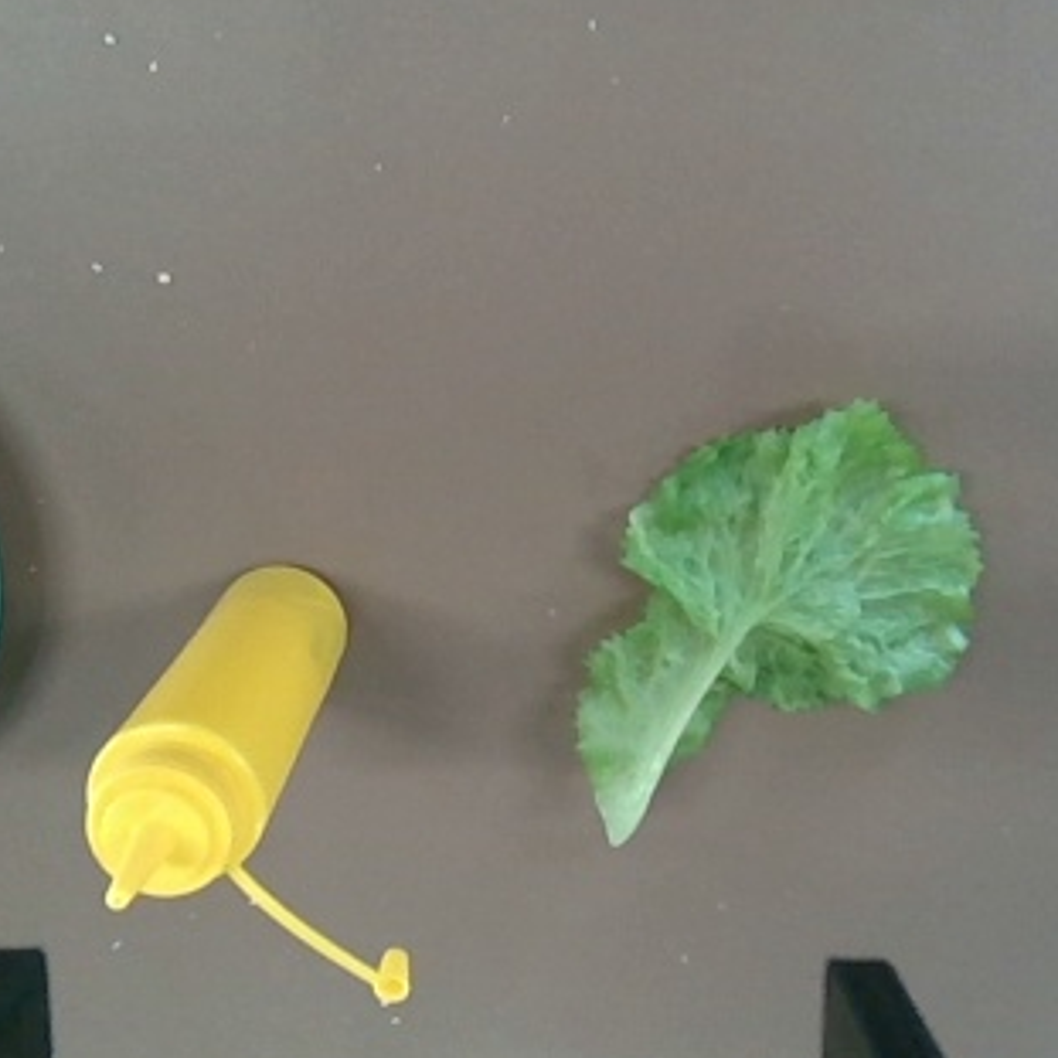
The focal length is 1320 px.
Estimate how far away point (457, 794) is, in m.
0.498
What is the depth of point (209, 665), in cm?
36.7
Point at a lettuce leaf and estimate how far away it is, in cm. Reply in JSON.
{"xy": [794, 576], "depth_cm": 45.0}
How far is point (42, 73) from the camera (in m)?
0.424
